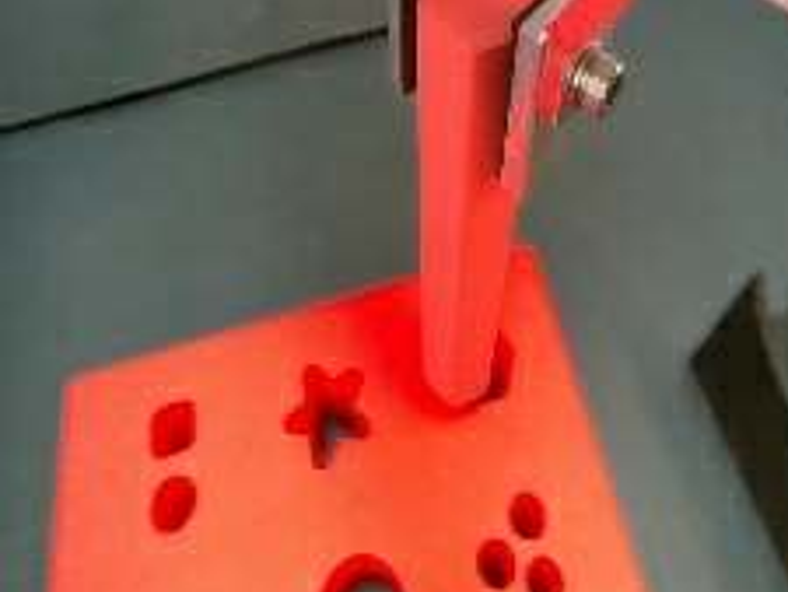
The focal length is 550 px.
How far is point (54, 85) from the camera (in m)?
0.372
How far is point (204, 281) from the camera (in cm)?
33.0
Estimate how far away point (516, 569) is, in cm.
22.2
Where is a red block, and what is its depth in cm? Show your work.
Position in the image: (201, 506)
Endpoints: (61, 458), (600, 458)
Span in pixels = 600 − 61 = 539 px
True span ≈ 23.5 cm
Distance from the camera = focal length × true span / span in pixels = 550 × 23.5 / 539 = 24.0 cm
